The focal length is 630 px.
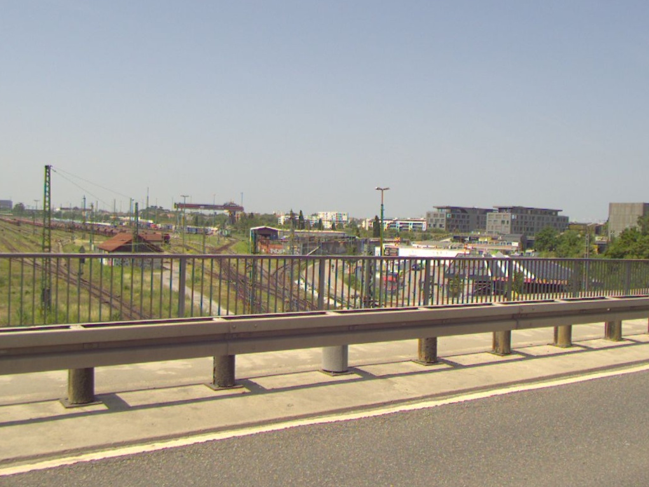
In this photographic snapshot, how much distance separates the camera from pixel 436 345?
26.6 ft

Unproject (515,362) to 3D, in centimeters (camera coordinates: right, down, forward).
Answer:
(224, 135, 761)

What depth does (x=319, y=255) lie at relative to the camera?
9.71 metres

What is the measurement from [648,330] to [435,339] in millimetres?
4219

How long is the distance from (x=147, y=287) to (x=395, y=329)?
7434cm

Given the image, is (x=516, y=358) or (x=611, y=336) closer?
(x=516, y=358)

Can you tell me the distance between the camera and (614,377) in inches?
292

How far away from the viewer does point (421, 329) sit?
6.95 m

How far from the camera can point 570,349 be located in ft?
28.0

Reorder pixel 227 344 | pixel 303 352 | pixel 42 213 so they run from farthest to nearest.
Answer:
1. pixel 42 213
2. pixel 303 352
3. pixel 227 344

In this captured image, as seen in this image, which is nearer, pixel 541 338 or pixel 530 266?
pixel 541 338

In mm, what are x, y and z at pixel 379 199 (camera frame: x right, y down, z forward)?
(3829, -3055, 45210)

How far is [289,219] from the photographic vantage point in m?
70.9

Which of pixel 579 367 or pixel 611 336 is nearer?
pixel 579 367

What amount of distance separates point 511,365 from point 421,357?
3.45ft

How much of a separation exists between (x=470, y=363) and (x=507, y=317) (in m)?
0.87

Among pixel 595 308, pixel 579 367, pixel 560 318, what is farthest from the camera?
pixel 595 308

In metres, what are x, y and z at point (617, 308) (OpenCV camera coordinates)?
(4.16, 0.90, 9.31)

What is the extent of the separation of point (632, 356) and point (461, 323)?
113 inches

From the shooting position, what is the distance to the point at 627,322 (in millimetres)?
11346

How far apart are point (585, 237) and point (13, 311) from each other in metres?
47.0

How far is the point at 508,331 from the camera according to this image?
944 centimetres

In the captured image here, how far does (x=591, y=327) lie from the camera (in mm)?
10513
